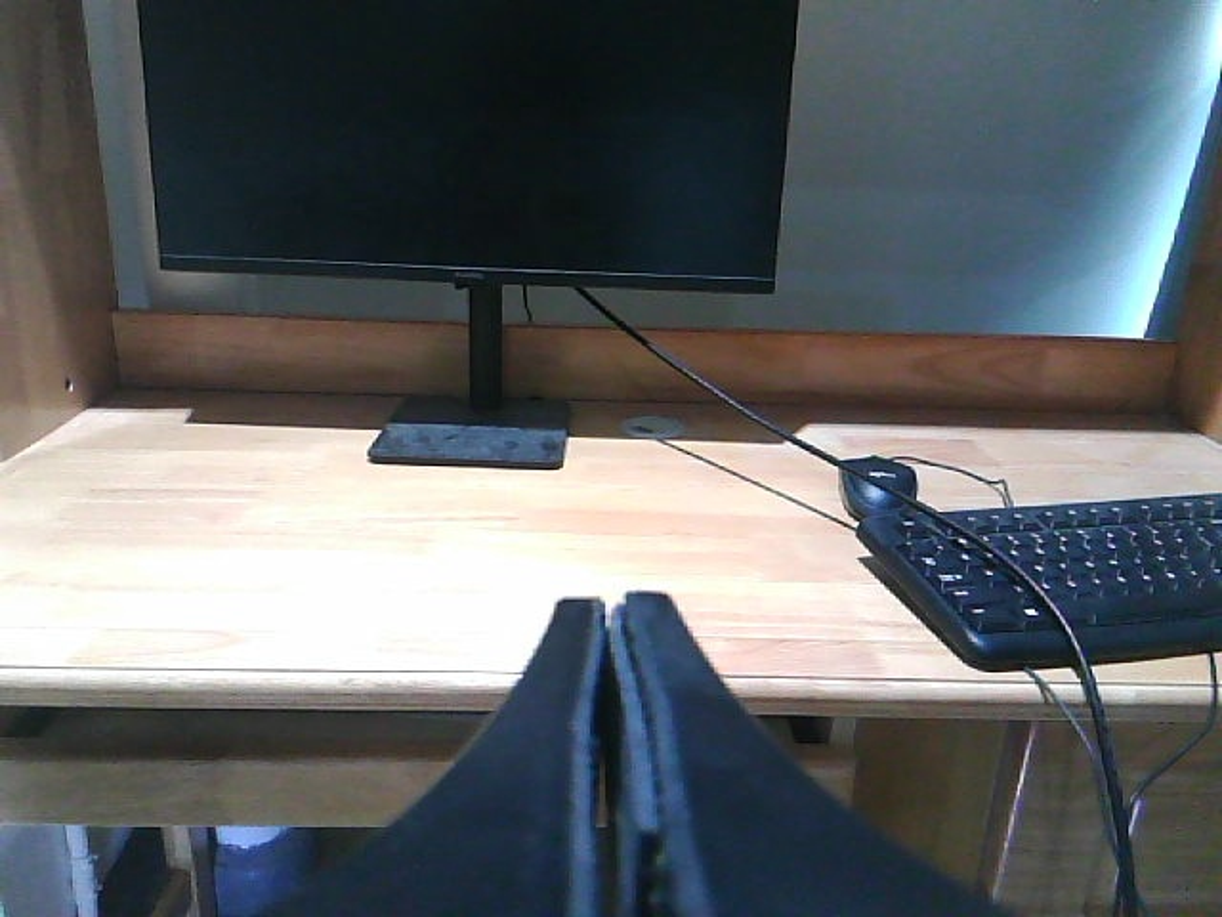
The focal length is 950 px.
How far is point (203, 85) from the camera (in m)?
0.766
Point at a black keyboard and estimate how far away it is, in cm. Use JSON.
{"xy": [1070, 572], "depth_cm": 61.9}
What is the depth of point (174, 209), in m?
0.800
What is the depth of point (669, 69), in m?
0.775
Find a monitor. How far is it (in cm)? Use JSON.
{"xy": [466, 136], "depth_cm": 78.9}
